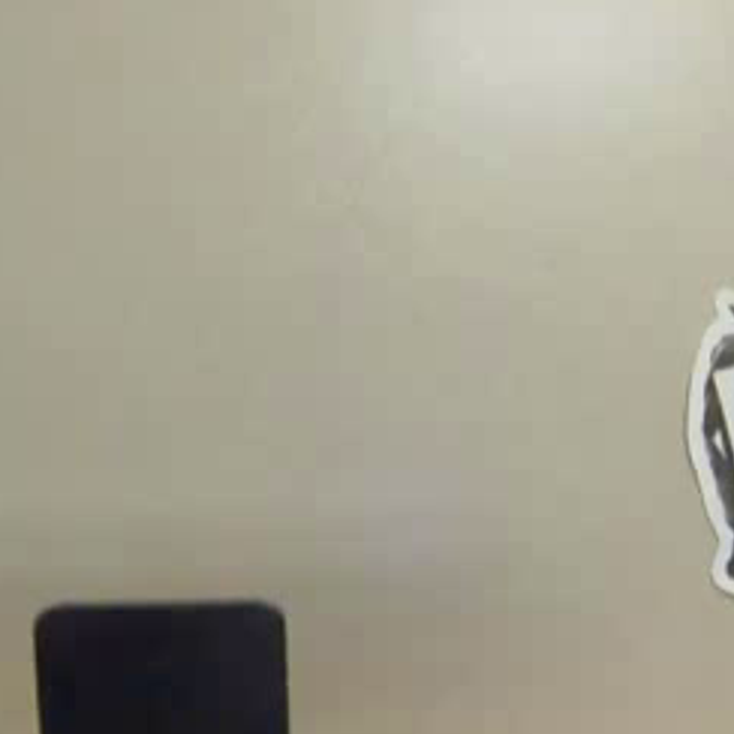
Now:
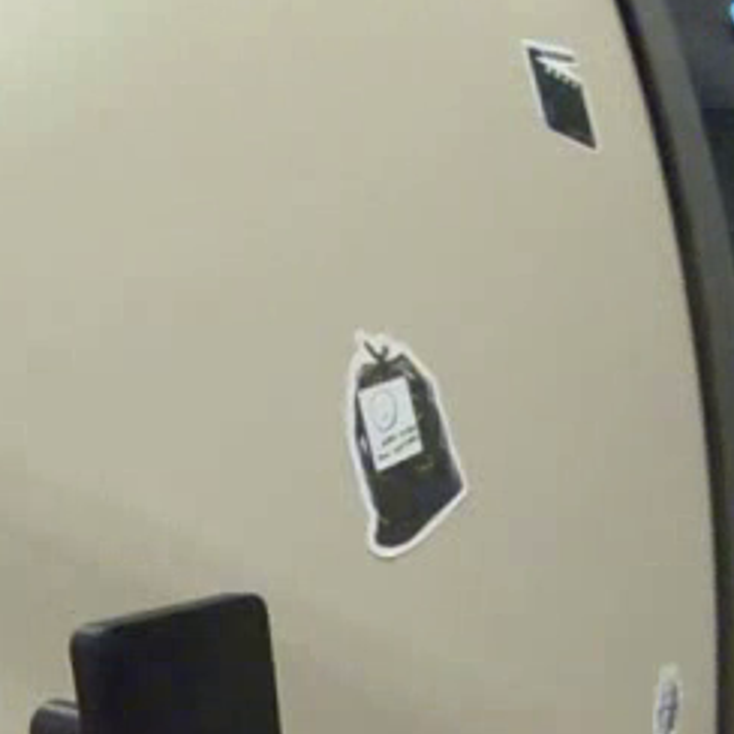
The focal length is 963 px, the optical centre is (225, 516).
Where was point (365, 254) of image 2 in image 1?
moved
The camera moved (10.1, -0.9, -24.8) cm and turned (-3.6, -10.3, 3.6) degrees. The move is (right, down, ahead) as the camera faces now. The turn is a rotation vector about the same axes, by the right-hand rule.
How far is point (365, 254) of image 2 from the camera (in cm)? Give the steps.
Match in image 1: it moved, so can't triangulate
Depth ≈ 20.5 cm
